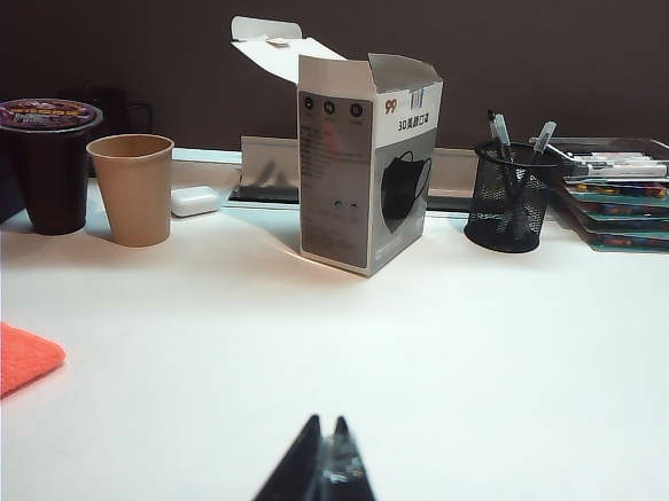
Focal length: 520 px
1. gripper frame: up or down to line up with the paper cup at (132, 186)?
It's down.
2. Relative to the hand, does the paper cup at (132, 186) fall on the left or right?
Looks like left.
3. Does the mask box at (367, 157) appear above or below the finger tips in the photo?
The mask box at (367, 157) appears above the finger tips in the photo.
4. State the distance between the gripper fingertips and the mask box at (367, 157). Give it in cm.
Close to 35.8 cm.
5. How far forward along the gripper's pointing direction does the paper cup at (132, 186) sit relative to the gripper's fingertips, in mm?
The paper cup at (132, 186) is 369 mm ahead.
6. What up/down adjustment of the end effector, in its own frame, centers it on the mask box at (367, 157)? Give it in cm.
Move the gripper 8.2 cm down.
